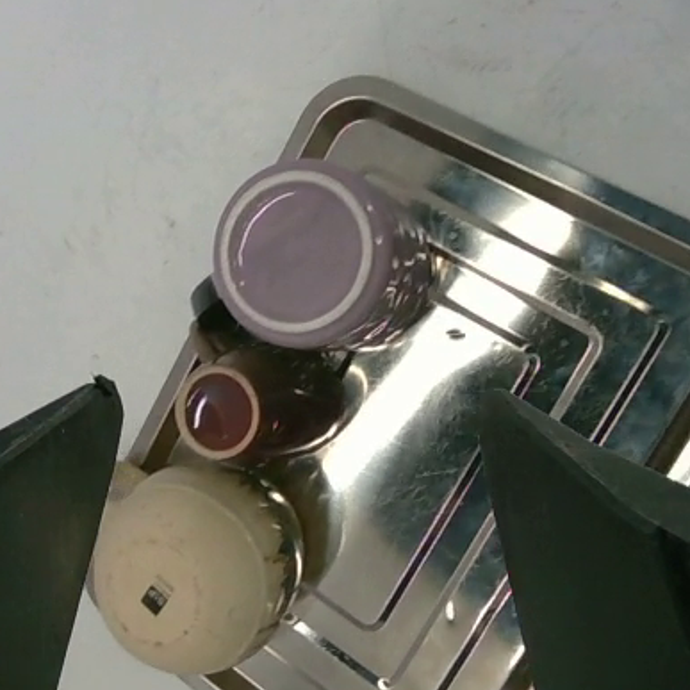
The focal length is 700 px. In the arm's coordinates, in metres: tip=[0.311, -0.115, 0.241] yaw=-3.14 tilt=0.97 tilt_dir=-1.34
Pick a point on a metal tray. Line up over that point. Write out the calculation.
Metal tray: pixel (591, 303)
Spot straight below the gripper: (451, 377)
Error right in the image ≈ 0.068 m
Error up in the image ≈ 0.037 m
Image right, in the arm's axes = (cos(yaw), sin(yaw)) = (cos(-3.14), sin(-3.14)) = (-1.000, -0.002)
Image up, in the arm's axes = (-sin(yaw), cos(yaw)) = (0.002, -1.000)
Move = error right · image right + error up · image up = 0.068 · (-1.000, -0.002) + 0.037 · (0.002, -1.000) = (-0.068, -0.037) m
New position = tip + move = (0.311, -0.115) + (-0.068, -0.037) = (0.243, -0.152) m
Length of the move = √((-0.068)² + (-0.037)²) = 0.077 m
Lined up to begin with (within 0.02 m)? 0.077 ≥ 0.02, so no
